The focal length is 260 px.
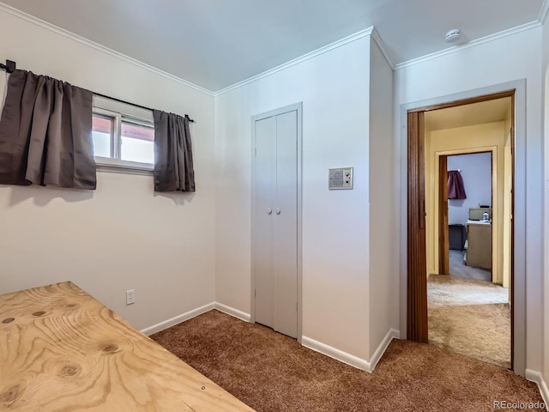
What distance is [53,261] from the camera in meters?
1.81

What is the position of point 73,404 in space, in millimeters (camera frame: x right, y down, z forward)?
(-464, 458, 603)

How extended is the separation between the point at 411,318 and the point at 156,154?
2665 millimetres

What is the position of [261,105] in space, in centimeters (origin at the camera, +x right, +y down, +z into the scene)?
(-13, -97, 250)

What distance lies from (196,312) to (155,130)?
1830 millimetres

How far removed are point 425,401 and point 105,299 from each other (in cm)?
232

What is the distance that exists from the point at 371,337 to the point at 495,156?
3559mm

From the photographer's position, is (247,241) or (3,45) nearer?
(3,45)

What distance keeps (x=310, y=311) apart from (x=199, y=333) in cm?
104

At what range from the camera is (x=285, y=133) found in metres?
2.30

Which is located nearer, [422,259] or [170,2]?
[170,2]

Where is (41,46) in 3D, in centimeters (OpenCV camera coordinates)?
(-157, -107, 176)

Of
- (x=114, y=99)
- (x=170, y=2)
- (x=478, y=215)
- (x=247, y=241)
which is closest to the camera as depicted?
(x=170, y=2)

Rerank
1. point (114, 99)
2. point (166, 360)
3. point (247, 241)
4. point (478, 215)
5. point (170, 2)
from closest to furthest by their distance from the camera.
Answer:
point (166, 360)
point (170, 2)
point (114, 99)
point (247, 241)
point (478, 215)

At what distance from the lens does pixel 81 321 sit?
1.04 metres

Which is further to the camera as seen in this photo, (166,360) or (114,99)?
(114,99)

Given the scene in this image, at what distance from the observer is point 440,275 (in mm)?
4285

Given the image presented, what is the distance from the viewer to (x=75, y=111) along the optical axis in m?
1.85

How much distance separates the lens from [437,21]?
176 centimetres

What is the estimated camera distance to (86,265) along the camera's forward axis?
6.43 feet

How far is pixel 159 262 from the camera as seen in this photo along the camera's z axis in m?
2.41

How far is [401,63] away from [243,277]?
246 centimetres

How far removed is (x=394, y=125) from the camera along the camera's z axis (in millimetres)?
2324
